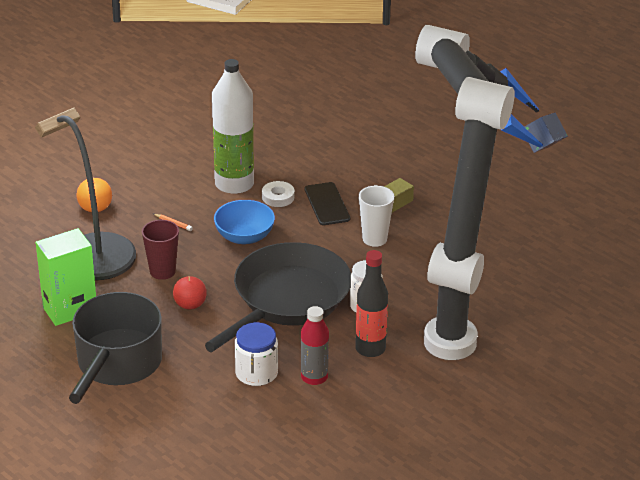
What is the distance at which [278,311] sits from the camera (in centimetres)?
341.2

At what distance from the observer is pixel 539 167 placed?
3833 mm

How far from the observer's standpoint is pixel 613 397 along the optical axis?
10.583 feet

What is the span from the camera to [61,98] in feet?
13.252

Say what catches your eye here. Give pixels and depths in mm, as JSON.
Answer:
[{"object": "pot", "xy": [116, 340], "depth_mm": 3335}, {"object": "box", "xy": [546, 131], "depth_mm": 3543}]

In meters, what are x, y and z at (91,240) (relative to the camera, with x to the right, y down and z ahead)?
(-0.484, 0.001, 3.569)

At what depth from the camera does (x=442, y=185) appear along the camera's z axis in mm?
3773

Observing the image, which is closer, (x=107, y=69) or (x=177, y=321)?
(x=177, y=321)

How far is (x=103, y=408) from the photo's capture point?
10.451ft

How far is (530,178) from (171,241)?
87.0 centimetres

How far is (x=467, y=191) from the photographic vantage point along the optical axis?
3.138 m

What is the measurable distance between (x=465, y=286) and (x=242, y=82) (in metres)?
0.738

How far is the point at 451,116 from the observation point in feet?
13.111

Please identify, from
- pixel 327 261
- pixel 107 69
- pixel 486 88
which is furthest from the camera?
pixel 107 69

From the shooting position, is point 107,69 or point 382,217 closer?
point 382,217

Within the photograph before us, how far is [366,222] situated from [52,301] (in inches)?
26.88

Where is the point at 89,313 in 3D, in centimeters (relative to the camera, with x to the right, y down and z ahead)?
(-45.2, 14.4, 330.5)

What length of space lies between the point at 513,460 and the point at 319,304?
56.4 cm
